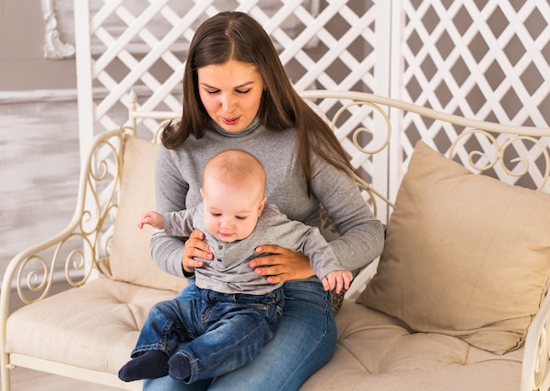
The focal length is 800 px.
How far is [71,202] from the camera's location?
3.22 metres

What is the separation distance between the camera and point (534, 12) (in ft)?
8.43

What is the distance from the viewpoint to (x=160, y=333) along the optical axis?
1.68 metres

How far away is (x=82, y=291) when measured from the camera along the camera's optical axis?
226 cm

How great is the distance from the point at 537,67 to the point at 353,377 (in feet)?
4.11

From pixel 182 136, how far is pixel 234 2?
4.67 feet

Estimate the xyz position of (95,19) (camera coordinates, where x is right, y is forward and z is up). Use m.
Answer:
(-0.61, 2.71, 0.60)

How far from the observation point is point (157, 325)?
66.8 inches

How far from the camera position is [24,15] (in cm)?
297

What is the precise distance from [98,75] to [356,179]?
101cm

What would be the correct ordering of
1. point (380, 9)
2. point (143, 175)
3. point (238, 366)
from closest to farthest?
1. point (238, 366)
2. point (143, 175)
3. point (380, 9)

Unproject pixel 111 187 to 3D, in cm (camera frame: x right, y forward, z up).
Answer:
(-56, 270, 3)

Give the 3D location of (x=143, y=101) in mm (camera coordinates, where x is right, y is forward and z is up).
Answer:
(-530, 3201, 376)

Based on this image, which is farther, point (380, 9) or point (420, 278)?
point (380, 9)

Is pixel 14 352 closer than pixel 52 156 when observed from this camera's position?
Yes

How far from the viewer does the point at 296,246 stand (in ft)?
5.74

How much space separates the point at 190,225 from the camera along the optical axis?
6.04ft

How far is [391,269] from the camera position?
6.66ft

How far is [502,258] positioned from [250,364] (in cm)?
67

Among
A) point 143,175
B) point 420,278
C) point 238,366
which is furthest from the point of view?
point 143,175

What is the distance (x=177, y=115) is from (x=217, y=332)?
3.38ft

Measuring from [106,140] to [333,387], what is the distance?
1173 millimetres
